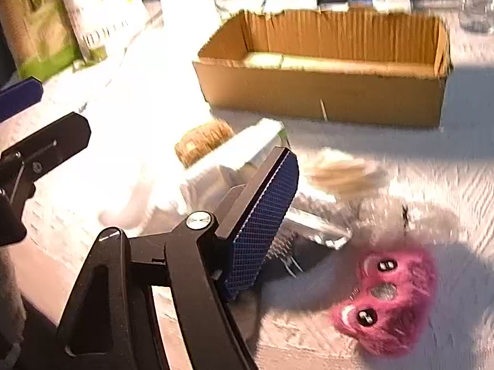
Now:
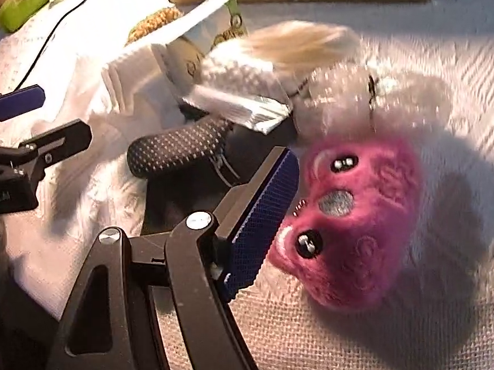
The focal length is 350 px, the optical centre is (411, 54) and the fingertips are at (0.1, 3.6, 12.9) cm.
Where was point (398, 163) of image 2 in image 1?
[423, 265]
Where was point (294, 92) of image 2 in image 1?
[350, 217]
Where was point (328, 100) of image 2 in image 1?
[374, 223]
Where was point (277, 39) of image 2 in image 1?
[327, 170]
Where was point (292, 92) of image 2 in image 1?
[349, 218]
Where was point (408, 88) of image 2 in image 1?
[431, 217]
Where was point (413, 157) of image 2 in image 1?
[432, 260]
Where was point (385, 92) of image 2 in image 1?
[415, 219]
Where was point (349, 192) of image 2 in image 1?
[393, 285]
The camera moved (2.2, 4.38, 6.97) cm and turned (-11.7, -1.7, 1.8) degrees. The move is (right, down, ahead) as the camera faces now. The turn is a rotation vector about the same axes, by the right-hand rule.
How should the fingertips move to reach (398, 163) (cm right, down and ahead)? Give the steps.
In image 1: (423, 265)
Lens distortion: too large to triangulate
Depth ≈ 13.5 cm
Right of the camera ≈ -0.5 cm
Down from the camera ≈ 4.4 cm
Offset = (right, down, depth) − fingertips = (-0.5, 4.4, 13.5) − (0.1, 3.6, 12.9) = (-0.6, 0.8, 0.6) cm
Would closing now pinch that exact spot? yes
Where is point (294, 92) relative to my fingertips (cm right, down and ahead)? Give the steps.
In image 1: (350, 217)
Lens distortion: large, but it mostly cancels out here
Corrected for the turn = (350, 217) rotated by (11.7, 1.7, -1.8) degrees = (368, 138)
Parallax in x = 368 − 294 = 74 px
Pixels from centre = 368 − 411 = -43 px
Depth = (focal length × move right − pixels from centre × move ahead) / parallax = (350 × 2.2 − (-43) × 6.97) / 74 = (770 − (-299.71)) / 74 = 1069.71 / 74 = 14.5 cm
Right of the camera ≈ -5.1 cm
Down from the camera ≈ 1.7 cm
Offset = (right, down, depth) − fingertips = (-5.1, 1.7, 14.5) − (0.1, 3.6, 12.9) = (-5.2, -1.9, 1.6) cm
Would closing now pinch that exact spot? no
